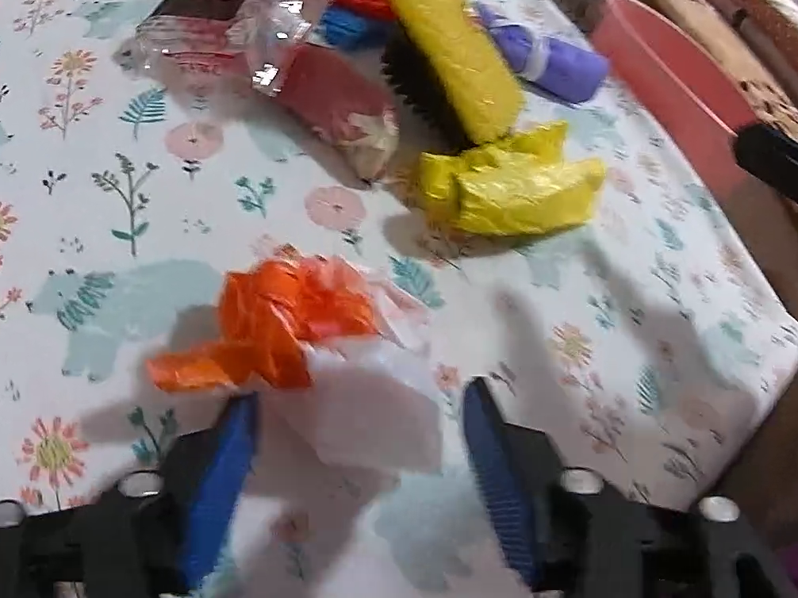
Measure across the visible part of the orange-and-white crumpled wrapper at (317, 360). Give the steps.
Physical span ~ 4.4 cm
Opposite edges: (289, 424), (359, 268)
Apparent span = sqrt((359 - 289)**2 + (424 - 268)**2) = 171 px
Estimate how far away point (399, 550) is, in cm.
12.7
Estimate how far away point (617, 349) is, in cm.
19.1
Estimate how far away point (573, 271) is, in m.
0.208
